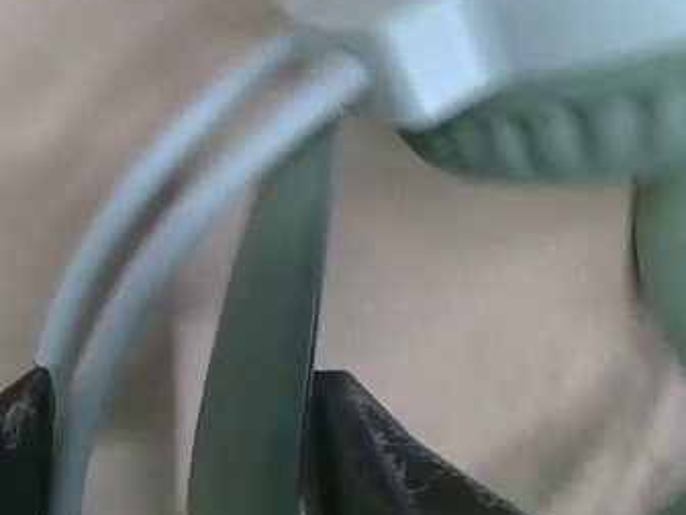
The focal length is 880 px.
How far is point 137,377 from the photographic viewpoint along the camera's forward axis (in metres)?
0.17

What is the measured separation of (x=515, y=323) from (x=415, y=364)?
29 mm

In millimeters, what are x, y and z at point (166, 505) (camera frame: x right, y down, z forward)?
(-37, 52, 182)

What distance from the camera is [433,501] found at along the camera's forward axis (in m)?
0.09

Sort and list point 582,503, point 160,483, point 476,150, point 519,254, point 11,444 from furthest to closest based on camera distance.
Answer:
1. point 582,503
2. point 519,254
3. point 160,483
4. point 476,150
5. point 11,444

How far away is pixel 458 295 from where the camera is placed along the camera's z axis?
0.21m

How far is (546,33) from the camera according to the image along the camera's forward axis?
115 millimetres

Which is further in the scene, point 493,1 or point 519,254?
point 519,254

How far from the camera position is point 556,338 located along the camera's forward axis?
8.93 inches

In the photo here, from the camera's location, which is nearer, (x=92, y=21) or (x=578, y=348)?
(x=92, y=21)

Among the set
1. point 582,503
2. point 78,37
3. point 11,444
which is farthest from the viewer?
point 582,503

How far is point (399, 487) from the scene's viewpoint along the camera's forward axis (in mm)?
96

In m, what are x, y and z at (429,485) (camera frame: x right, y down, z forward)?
(0.009, 0.025, 0.097)

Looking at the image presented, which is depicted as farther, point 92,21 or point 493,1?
point 92,21

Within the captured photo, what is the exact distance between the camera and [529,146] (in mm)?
124

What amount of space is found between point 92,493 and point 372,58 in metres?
0.11

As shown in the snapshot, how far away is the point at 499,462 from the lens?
226mm

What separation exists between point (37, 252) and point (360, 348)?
0.07 metres

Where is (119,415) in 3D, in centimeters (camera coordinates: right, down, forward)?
(-4.5, 3.2, 17.3)

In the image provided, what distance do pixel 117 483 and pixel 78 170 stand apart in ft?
0.21

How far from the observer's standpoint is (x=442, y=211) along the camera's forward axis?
7.94 inches

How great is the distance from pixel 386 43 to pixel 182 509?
11.4 centimetres

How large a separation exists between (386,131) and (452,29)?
0.07 m
